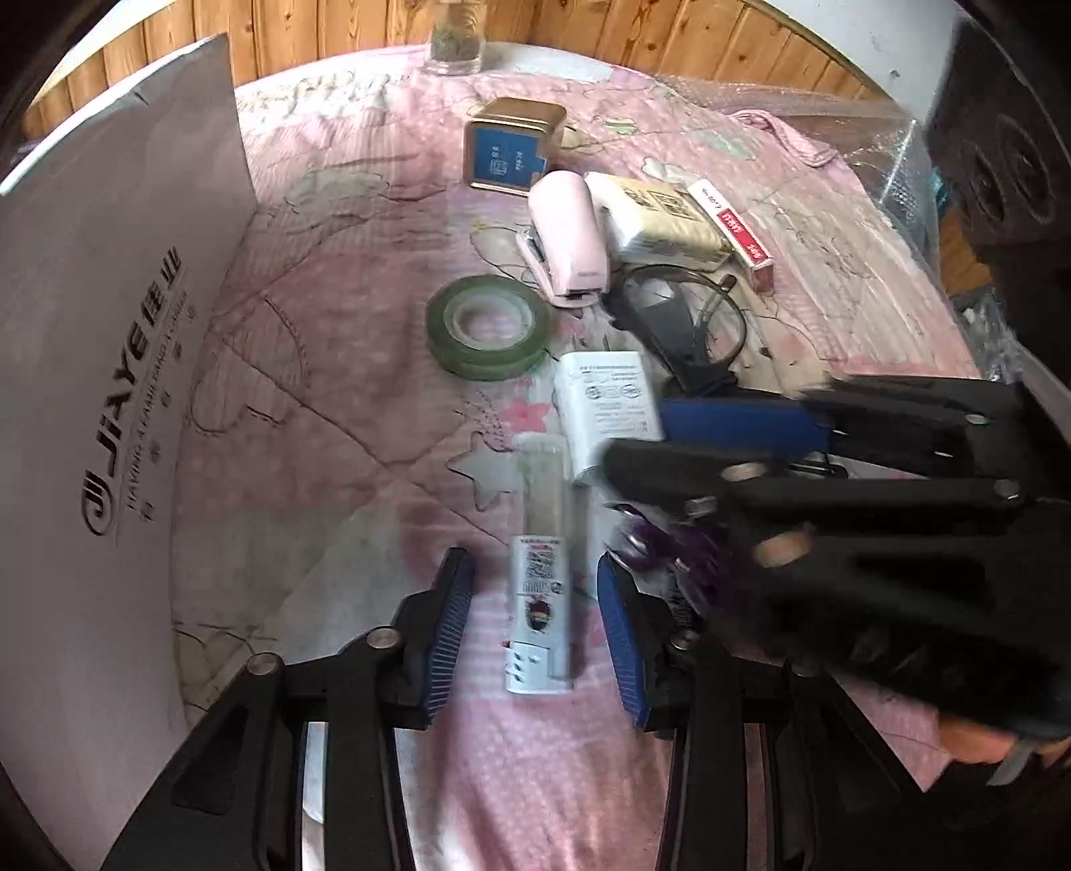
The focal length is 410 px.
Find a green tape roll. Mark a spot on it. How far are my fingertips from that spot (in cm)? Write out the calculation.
Where the fingertips would meet: at (534, 561), depth ≈ 13.1 cm
Green tape roll: at (474, 303), depth ≈ 15.8 cm
Forward = object depth - fingertip depth = 15.8 - 13.1 = 2.7 cm
Right of the fingertips ≈ -2.5 cm
Down from the fingertips ≈ -9.6 cm
Straight-line distance = √(forward² + right² + down²) = √(2.7² + (-2.5)² + (-9.6)²) = 10.3 cm
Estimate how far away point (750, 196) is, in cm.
27.4
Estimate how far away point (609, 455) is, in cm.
11.9
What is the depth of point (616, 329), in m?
0.17
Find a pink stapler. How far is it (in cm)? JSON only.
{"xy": [563, 249], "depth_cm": 15.0}
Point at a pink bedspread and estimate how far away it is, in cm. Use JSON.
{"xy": [321, 503], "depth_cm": 11.9}
